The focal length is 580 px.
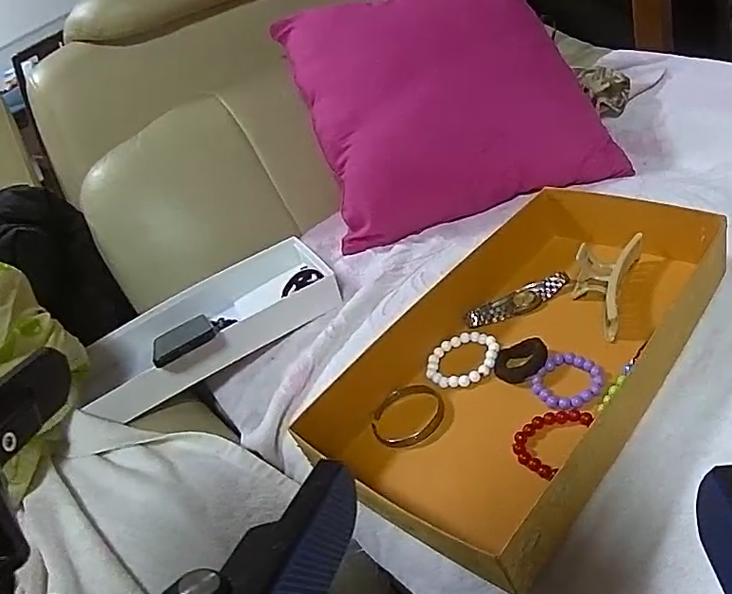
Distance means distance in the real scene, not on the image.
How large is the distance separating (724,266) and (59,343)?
0.65 metres

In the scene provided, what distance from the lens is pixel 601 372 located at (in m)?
0.42

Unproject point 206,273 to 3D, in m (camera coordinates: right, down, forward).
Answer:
(-0.210, -0.031, 0.738)

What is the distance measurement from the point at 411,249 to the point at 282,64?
373 mm

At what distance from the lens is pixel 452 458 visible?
1.374 feet

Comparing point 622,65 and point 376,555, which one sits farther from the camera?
point 622,65

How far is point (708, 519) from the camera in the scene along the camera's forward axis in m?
0.09

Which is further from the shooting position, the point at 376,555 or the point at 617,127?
the point at 617,127

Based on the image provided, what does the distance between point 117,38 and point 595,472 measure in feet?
2.84

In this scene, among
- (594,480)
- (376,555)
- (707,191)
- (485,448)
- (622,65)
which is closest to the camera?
(594,480)

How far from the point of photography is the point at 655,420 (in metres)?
0.38

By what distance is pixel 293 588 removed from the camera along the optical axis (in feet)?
0.28

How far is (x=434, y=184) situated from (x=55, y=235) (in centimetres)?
51.4

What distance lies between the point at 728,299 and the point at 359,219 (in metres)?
0.44

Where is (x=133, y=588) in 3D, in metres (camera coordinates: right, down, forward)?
(-0.203, 0.226, 0.403)

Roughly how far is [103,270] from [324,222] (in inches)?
12.85

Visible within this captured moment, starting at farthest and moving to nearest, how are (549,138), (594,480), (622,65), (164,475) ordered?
(622,65), (549,138), (164,475), (594,480)

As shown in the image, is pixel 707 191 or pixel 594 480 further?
pixel 707 191

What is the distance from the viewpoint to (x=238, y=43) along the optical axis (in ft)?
2.75

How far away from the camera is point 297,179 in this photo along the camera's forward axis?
771 mm

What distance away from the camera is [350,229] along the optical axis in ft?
2.40

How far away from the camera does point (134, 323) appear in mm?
683

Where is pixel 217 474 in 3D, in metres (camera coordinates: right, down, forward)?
(-0.142, 0.157, 0.504)
